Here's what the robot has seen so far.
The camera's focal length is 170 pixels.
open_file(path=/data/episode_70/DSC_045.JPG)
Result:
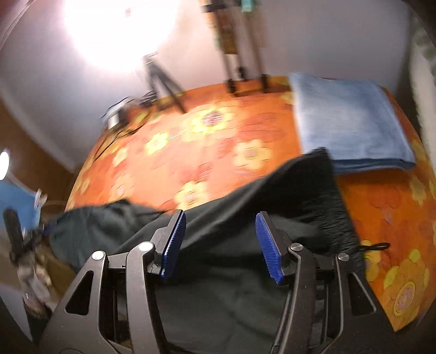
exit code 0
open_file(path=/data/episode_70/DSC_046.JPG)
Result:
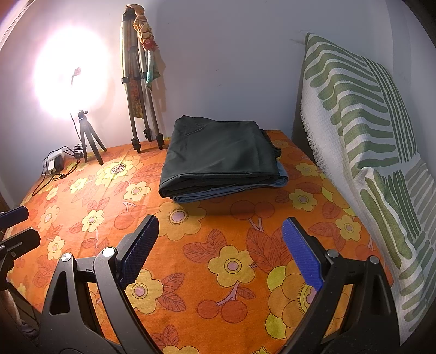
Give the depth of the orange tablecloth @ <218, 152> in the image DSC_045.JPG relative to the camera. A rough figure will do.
329mm
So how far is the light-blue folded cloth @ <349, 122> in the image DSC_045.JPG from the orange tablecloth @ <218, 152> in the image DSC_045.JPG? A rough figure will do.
269mm
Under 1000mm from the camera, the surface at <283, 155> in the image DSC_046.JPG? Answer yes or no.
Yes
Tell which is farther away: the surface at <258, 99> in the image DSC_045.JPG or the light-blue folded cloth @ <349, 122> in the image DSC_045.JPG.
The surface at <258, 99> in the image DSC_045.JPG
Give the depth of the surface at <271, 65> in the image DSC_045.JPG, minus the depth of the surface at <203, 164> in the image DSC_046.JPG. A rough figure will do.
57mm
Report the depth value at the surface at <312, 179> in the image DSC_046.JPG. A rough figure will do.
383mm
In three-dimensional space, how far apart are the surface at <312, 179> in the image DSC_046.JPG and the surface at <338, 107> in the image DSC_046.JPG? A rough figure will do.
241mm
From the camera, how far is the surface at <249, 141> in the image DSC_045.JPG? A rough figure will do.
322mm
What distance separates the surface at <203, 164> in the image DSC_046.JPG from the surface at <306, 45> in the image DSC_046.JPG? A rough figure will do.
603mm
